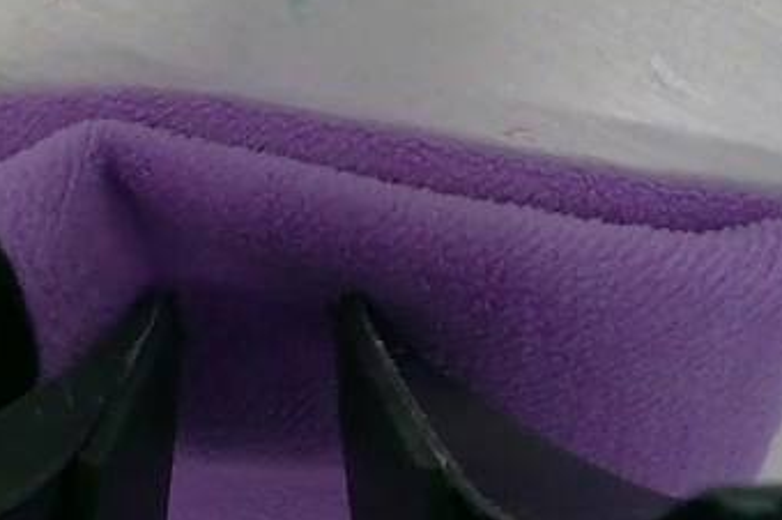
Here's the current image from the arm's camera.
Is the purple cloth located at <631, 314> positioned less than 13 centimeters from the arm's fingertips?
yep
